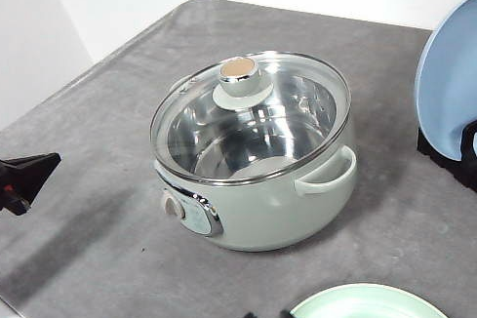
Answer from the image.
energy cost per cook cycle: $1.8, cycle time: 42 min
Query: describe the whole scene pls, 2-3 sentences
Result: A pale green pot with a clear glass lid and a control knob on its side stands on a grey table. A blue round dish in a black holder is partly visible at the right, and part of a light green dish shows at the bottom. A black pointed object pokes in from the left, and the background is white.
Query: I'm curious how wide the steamer at <258, 208> is.
Result: Roughly 21.4 centimetres.
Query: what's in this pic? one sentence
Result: A pale green electric cooking pot with a glass lid sits on a grey tabletop, with parts of other dishes visible at the edges.
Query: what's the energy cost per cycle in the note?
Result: The energy cost is $1.8 per cook cycle.
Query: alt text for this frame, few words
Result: Electric pot with glass lid on grey table
